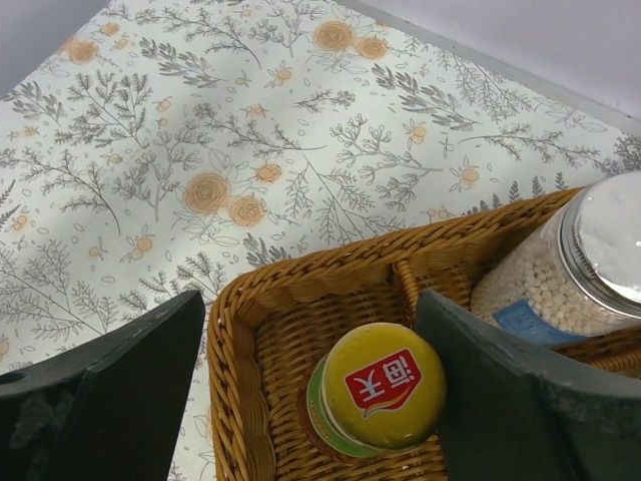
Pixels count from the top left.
The image puts pixel (195, 133) at a depth of 39cm.
The camera sees pixel (76, 395) at a depth of 7cm.
Looking through the camera, pixel (285, 370) is about 30cm away.
Seen from the camera, of pixel (325, 332) and pixel (225, 181) the further one is pixel (225, 181).
Measured from the camera, pixel (396, 180) is 36cm away.
Pixel (616, 199) lies at roughly 17cm from the camera.
